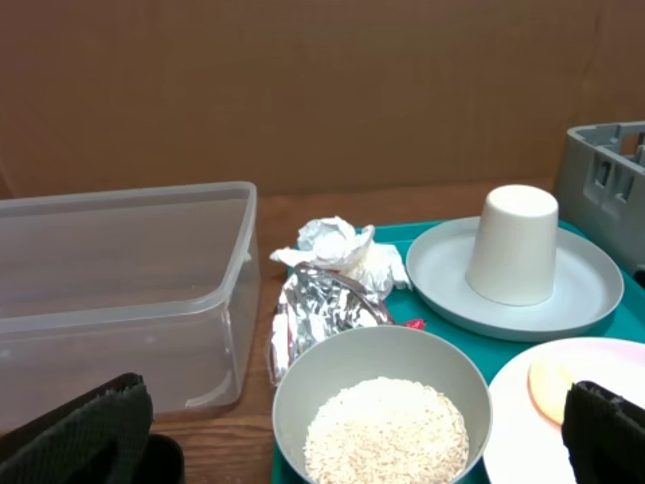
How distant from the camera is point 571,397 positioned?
0.09 m

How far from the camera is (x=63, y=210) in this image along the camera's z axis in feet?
1.34

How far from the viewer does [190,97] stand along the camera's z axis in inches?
22.77

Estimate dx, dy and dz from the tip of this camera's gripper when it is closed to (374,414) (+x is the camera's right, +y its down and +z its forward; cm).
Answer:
(2.6, 7.5, 17.8)

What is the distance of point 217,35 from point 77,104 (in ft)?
0.69

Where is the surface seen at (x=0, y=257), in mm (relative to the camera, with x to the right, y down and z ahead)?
(-298, 14, 429)

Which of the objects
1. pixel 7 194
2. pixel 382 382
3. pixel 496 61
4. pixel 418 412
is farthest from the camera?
pixel 7 194

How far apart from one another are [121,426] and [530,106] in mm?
610

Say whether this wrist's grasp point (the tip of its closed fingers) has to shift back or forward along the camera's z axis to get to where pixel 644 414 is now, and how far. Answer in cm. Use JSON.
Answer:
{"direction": "back", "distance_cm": 2.5}

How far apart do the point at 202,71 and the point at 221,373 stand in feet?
1.36

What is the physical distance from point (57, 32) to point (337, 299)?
1.633 feet

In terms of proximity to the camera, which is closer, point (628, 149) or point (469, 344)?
point (469, 344)

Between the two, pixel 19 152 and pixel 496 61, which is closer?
pixel 496 61

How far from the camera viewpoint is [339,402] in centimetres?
28.5

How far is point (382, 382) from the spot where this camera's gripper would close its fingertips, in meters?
0.21

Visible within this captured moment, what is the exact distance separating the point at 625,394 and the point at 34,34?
710 mm

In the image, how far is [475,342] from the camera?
33.4 centimetres

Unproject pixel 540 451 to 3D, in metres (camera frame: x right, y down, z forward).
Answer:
(0.127, 0.122, 0.243)

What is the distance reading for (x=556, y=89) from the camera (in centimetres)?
55.0

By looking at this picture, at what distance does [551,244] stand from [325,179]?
13.54 inches

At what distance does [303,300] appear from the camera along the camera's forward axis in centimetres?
33.7

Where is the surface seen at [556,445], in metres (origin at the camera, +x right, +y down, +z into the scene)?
(0.140, 0.121, 0.247)

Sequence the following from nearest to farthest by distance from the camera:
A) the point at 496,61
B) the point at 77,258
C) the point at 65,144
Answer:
the point at 77,258 → the point at 496,61 → the point at 65,144

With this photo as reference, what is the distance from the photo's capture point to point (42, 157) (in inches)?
24.87

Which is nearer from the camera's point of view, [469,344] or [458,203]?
[469,344]

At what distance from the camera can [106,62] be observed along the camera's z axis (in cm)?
56.5

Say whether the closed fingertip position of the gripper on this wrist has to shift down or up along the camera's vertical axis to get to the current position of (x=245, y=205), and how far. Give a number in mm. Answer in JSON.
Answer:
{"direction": "up", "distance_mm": 67}
